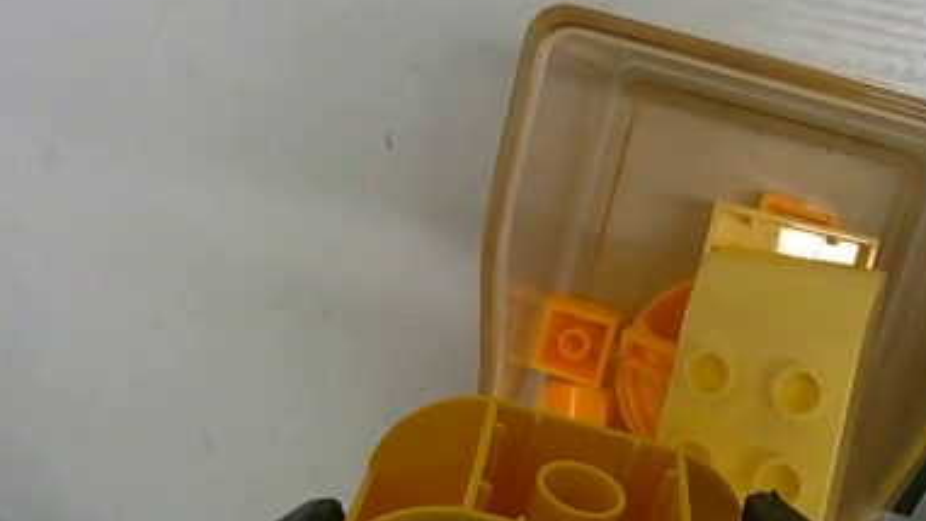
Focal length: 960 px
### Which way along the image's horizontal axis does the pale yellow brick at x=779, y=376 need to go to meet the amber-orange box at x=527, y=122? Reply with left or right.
Left

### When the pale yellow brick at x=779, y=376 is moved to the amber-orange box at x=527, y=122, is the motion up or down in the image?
Up

